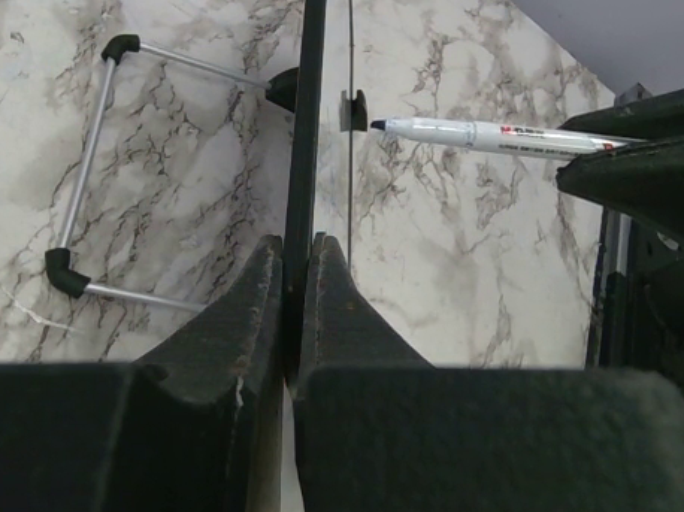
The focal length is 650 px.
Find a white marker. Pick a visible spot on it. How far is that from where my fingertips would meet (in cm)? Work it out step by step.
Where the fingertips would meet: at (300, 251), depth ≈ 14.9 cm
White marker: at (560, 145), depth ≈ 21.3 cm
Ahead = object depth − fingertip depth = 21.3 − 14.9 = 6.4 cm
Right of the fingertips ≈ 8.3 cm
Down from the fingertips ≈ -2.6 cm
Straight-line distance = √(ahead² + right² + down²) = √(6.4² + 8.3² + (-2.6)²) = 10.8 cm
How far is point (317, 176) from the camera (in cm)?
14.8
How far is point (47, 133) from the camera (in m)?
0.33
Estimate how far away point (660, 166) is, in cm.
20.2
